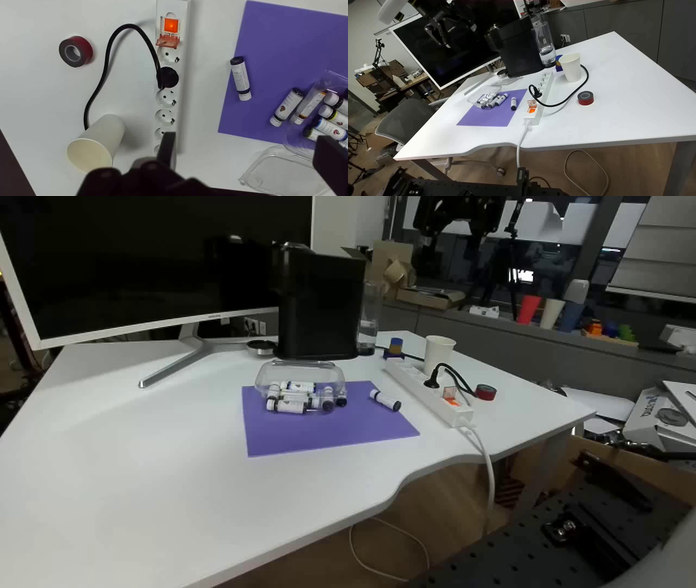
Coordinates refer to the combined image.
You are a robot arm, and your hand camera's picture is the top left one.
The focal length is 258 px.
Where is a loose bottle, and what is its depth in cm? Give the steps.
Pixel: (241, 78)
Endpoints: (235, 57), (245, 101)
Size in pixels = sqrt((245 - 235)^2 + (101 - 57)^2) = 45 px
True size: about 8.3 cm
Depth = focal length * true size / size in pixels = 258 * 8.3 / 45 = 47.6 cm
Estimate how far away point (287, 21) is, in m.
0.417
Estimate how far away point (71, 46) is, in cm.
46.3
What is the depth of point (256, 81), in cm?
47.4
